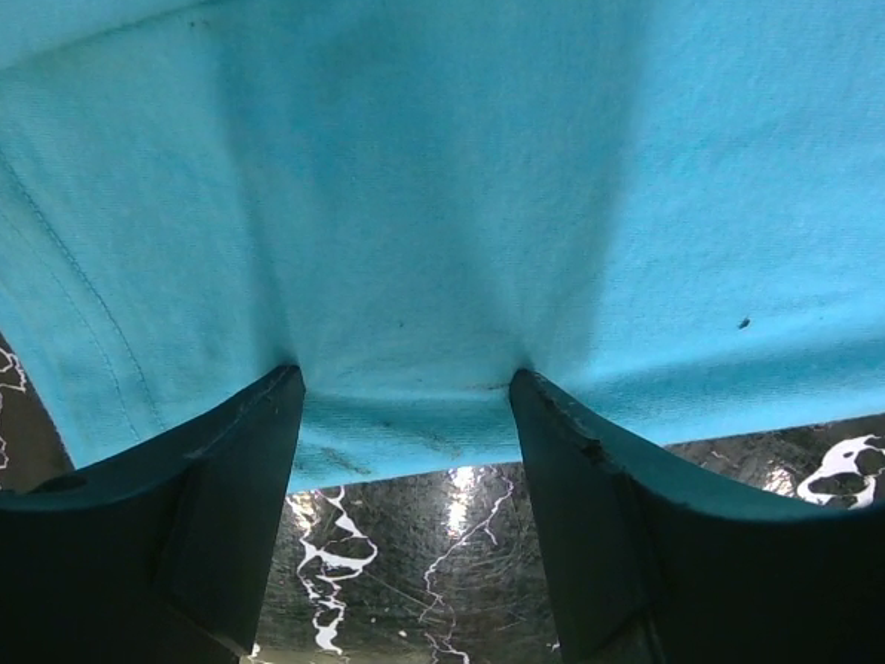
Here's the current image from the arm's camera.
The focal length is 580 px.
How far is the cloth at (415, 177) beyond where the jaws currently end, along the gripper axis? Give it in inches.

0.7

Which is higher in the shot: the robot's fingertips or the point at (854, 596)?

the robot's fingertips

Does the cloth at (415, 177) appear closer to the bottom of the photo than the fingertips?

no

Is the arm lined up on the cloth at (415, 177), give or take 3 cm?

no

